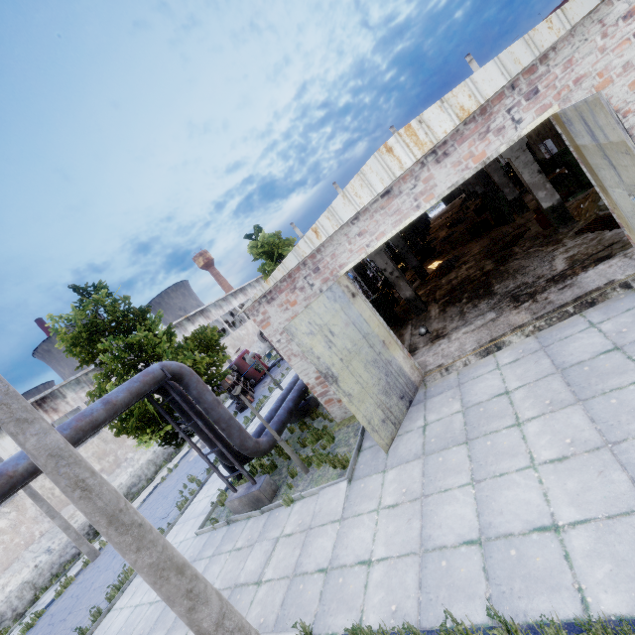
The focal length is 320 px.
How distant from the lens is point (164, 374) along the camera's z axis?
9.22 metres

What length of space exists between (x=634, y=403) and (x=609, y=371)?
2.85ft

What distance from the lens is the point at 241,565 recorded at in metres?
7.89

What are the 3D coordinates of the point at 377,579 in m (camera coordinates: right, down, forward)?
(0.97, 4.23, 5.11)

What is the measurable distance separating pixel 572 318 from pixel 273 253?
18.8 meters

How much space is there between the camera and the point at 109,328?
10.9 m

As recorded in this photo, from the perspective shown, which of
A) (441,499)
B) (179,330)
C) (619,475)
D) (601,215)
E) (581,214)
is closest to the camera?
(619,475)

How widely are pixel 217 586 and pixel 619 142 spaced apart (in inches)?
464

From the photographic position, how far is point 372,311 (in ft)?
29.7

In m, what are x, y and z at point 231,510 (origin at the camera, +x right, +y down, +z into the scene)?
(-2.76, 6.21, 10.22)

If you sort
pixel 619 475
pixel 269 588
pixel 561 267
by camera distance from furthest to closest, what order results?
pixel 561 267 → pixel 269 588 → pixel 619 475

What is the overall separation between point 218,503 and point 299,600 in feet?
21.9

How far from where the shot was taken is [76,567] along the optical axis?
18344 mm

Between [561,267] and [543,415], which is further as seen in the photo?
[561,267]

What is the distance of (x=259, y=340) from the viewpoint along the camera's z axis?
4328cm

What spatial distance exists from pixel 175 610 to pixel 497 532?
4532mm

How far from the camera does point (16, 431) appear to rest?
3951 millimetres

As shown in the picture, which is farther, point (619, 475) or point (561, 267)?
point (561, 267)

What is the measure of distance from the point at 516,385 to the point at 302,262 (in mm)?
6092

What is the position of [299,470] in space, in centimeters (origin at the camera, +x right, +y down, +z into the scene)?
(-58, 482, 998)

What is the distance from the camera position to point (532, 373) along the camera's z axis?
6.65 metres

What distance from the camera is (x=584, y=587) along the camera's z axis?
3420mm

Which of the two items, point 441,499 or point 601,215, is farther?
point 601,215
